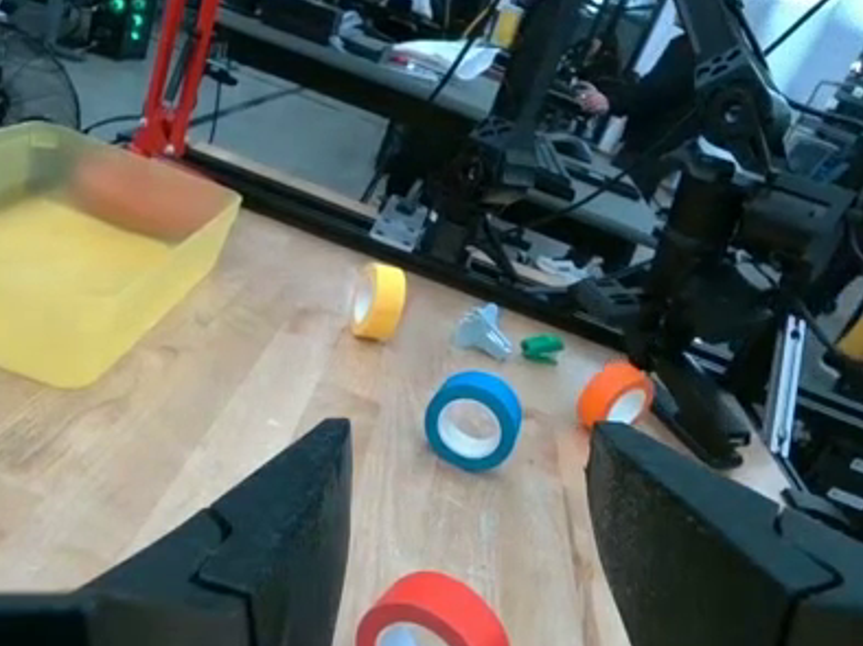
Operator: How far left or right should I steer the arm to line up with the blue tape near (469, 452) (m)?
Robot: 0.035 metres to the right.
Operator: Quick sanity check: is the red roll near (430, 603) closer than 0.5 metres to the end effector tips? Yes or no?
Robot: yes
Operator: Would the hand remain short of the blue tape near (469, 452) following a 0.2 metres forward move along its axis? Yes or no?
Robot: yes
